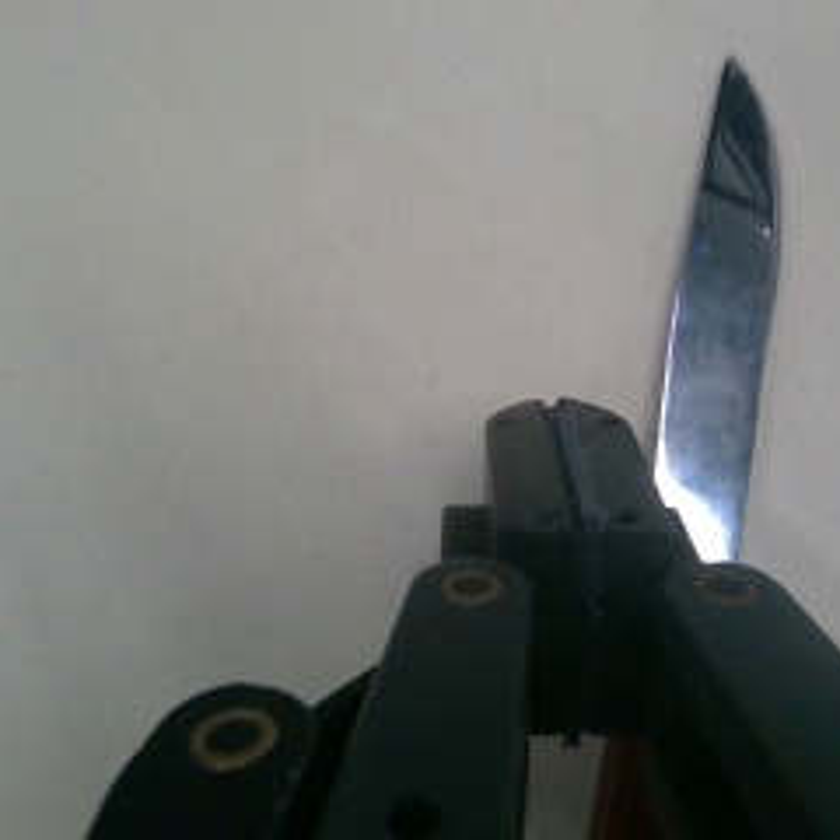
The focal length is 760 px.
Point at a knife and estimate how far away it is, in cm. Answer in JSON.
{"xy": [722, 295], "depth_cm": 12.8}
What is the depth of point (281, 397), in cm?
13.1
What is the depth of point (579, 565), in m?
0.077
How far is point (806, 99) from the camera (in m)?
0.139
